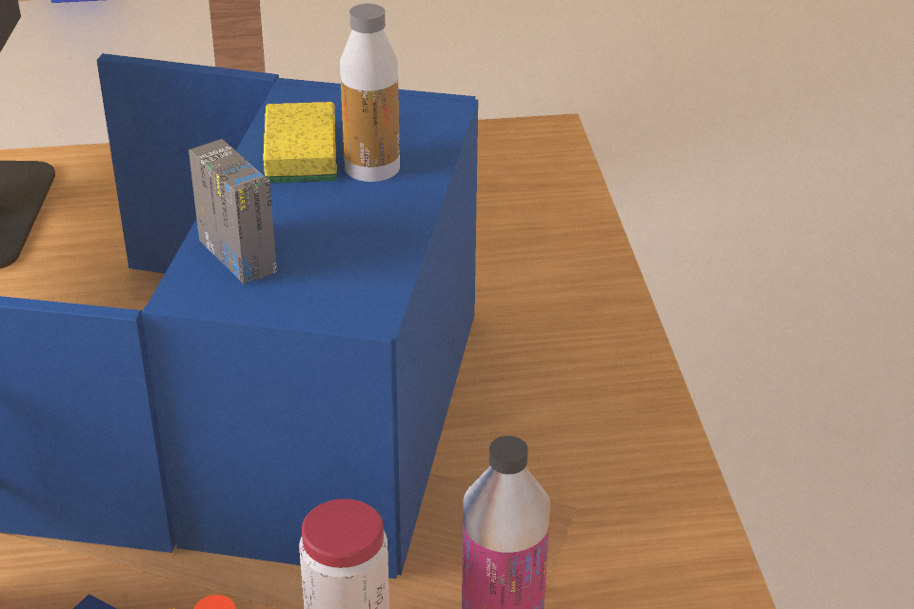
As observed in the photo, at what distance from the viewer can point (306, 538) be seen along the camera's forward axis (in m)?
1.147

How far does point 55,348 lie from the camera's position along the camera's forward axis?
1.201 m

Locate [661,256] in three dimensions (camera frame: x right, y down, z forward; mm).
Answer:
(422, -99, 3093)

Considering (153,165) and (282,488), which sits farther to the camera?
(153,165)

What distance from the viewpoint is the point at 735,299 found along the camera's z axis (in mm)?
2977

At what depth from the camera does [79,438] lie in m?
1.258

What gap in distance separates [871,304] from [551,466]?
1.715m

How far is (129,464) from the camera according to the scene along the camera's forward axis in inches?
49.92

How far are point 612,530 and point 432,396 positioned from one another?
0.204 m

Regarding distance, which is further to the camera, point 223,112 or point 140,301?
point 140,301

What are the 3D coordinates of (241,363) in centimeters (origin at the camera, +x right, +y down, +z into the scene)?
(-17.1, 4.7, 118.9)

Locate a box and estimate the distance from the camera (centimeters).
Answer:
[233, 210], 116.9 centimeters

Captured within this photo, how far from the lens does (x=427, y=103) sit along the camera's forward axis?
4.747 ft

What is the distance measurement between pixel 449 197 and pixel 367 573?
0.365 metres

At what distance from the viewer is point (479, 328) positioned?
159.4 cm

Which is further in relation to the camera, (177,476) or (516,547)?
(177,476)

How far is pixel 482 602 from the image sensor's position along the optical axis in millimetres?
1219

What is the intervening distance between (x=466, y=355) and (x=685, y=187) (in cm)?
184.2
